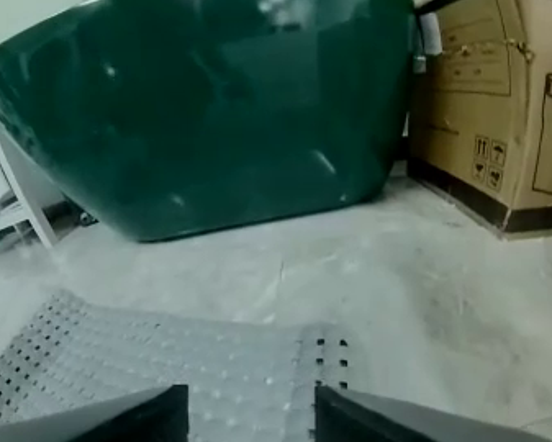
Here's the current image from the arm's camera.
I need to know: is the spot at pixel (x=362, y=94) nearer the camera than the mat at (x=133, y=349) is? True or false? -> False
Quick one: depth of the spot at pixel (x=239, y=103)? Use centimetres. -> About 45.7 cm
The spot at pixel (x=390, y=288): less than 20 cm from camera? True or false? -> False
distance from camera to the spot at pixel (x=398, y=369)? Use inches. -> About 9.1 in
